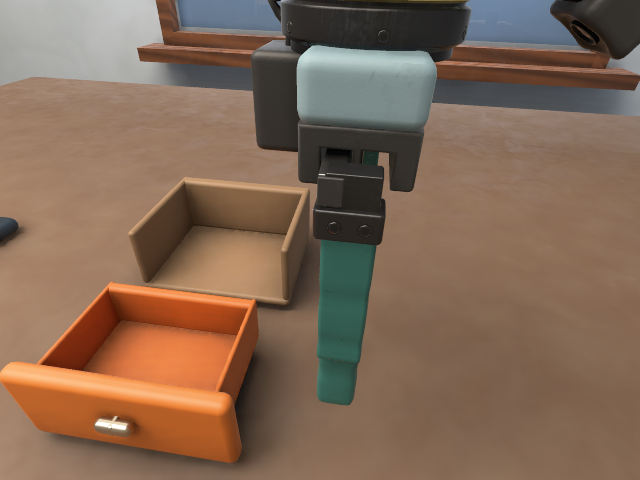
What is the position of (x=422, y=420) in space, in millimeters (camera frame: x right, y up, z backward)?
(66, -116, -239)

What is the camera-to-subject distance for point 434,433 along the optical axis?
0.763 ft

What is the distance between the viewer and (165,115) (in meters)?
0.734

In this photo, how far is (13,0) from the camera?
1.613 meters

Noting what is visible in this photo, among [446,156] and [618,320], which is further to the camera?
[446,156]

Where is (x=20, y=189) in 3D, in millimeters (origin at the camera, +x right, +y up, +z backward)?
(-381, 64, -474)

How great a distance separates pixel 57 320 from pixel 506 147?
671 mm

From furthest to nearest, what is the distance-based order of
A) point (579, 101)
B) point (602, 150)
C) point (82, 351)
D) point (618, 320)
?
point (579, 101) → point (602, 150) → point (618, 320) → point (82, 351)

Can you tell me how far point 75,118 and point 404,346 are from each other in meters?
0.741

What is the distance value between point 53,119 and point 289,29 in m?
0.773

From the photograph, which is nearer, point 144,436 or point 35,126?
point 144,436

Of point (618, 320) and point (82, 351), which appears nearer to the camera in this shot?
point (82, 351)

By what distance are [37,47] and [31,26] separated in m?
0.085

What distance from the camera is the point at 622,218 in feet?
1.494

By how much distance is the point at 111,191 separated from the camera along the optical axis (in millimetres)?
476

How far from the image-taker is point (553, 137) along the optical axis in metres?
0.690

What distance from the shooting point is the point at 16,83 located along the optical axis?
2.966ft

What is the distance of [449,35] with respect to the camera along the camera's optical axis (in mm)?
111

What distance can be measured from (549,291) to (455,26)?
0.309 m

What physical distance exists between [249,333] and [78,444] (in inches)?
4.62

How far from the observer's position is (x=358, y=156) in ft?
0.383

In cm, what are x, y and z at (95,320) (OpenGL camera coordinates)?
(-14.6, -5.2, -24.3)

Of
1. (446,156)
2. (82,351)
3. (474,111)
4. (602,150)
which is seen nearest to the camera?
(82,351)
